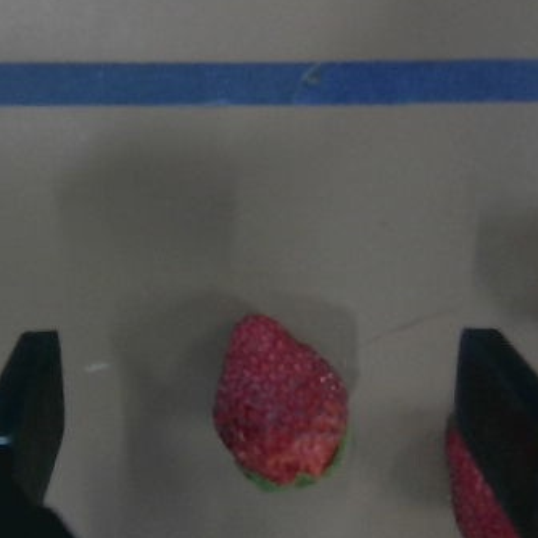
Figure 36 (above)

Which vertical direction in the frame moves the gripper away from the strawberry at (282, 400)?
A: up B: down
A

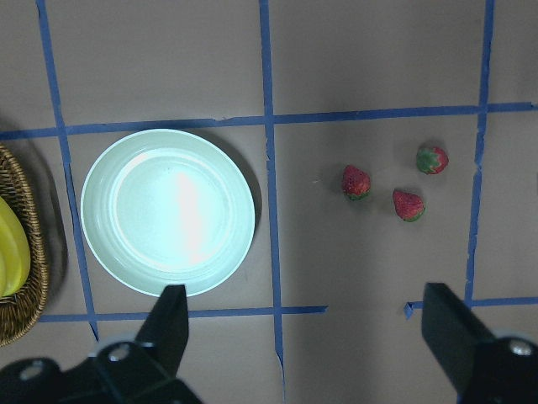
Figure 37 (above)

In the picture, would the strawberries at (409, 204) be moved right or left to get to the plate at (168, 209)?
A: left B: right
A

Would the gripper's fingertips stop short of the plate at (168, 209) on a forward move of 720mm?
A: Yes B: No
B

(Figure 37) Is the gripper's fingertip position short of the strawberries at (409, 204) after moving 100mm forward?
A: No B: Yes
B

